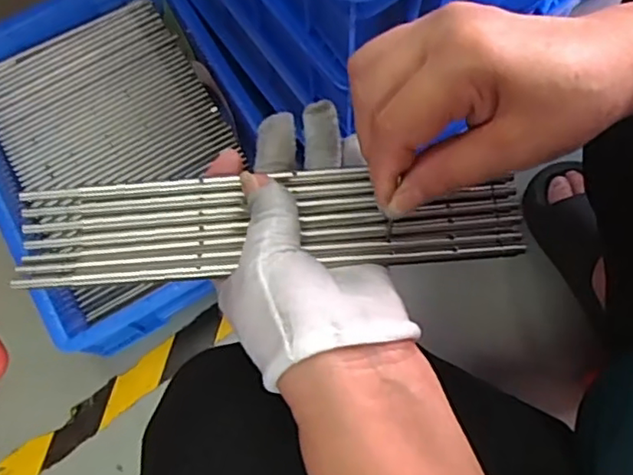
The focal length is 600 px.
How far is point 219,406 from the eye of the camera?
32.2cm

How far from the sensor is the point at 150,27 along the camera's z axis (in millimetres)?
764

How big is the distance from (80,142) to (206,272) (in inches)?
20.42

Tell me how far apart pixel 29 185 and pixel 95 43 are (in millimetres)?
198

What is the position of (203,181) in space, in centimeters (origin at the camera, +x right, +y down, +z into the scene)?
(-5.8, -2.9, 30.5)

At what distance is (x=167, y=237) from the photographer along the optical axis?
0.30 metres

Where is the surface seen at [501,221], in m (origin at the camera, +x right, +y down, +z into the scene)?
(0.097, -0.008, 0.314)

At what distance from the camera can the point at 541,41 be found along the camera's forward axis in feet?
0.79

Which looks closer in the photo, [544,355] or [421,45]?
[421,45]

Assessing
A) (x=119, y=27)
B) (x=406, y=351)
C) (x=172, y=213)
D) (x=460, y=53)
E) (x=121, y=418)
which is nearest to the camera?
(x=460, y=53)

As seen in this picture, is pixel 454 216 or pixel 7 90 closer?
pixel 454 216

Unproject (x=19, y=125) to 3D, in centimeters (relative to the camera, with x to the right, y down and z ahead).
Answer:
(-36.7, -13.9, 73.8)

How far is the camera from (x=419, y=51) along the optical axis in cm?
25.1

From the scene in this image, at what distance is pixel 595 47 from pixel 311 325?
0.16 m

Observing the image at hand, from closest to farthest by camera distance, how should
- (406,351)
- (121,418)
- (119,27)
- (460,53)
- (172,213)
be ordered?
(460,53) < (406,351) < (172,213) < (121,418) < (119,27)

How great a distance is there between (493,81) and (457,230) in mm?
96

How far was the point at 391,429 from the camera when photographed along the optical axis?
0.24 metres

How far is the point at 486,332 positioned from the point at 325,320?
0.50 m

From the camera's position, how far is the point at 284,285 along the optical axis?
10.03 inches

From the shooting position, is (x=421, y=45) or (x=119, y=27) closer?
(x=421, y=45)

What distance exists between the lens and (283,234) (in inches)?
10.85

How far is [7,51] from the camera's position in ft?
2.37

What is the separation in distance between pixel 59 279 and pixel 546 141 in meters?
0.23
